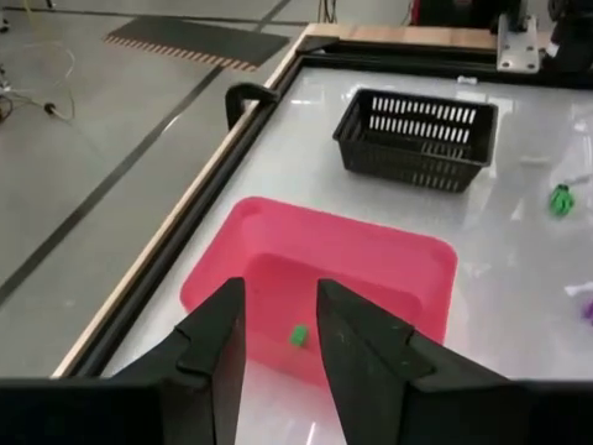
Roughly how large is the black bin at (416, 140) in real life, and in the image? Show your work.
Real size ≈ 15.5 cm
Edges: (337, 131), (492, 150)
Size in pixels = √((492 - 337)² + (150 - 131)²) = 156 px
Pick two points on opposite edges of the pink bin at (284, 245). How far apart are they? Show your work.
Real size ≈ 13.2 cm
Edges: (297, 377), (335, 217)
Size in pixels = √((335 - 297)² + (377 - 217)²) = 164 px
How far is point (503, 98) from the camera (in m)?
0.526
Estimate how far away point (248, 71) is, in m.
2.461
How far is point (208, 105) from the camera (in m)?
2.241
